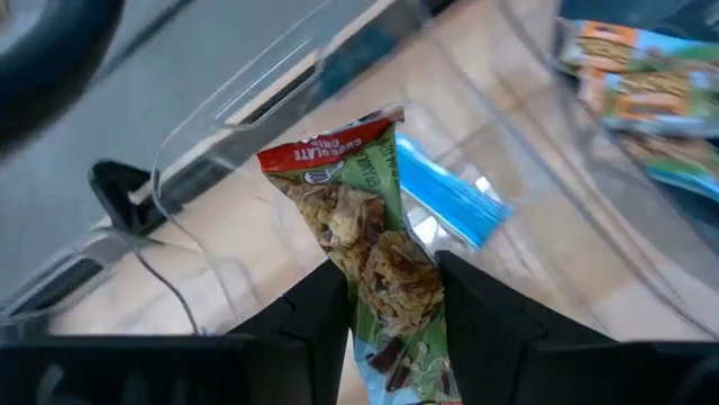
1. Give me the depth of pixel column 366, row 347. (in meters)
0.094 m
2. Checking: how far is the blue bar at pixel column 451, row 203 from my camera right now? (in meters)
0.226 m
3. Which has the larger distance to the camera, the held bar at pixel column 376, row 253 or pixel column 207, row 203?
pixel column 207, row 203
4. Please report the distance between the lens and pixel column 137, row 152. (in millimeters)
335 mm
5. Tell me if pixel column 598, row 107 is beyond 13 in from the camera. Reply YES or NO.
NO
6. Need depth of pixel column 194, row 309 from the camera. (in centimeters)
29.4 cm
